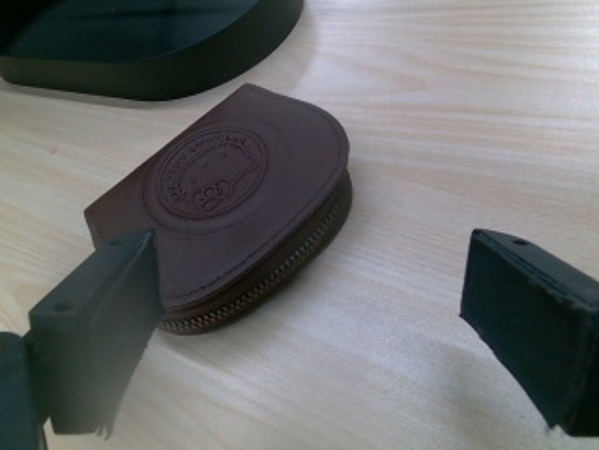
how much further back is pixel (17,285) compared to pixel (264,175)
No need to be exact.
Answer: 4 cm
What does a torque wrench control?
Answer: How tightly a fastener is turned
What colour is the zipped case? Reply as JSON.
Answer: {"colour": "dark brown"}
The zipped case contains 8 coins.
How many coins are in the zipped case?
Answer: The zipped case contains 8 coins.
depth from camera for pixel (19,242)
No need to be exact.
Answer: 21 cm
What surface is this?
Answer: Light wood-grain tabletop
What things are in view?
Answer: A zipped case with an embossed emblem, part of a dark flat object with a rounded corner, and two gripper fingers are in view.
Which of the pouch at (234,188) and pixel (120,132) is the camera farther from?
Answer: Pixel (120,132)
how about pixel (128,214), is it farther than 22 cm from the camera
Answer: No
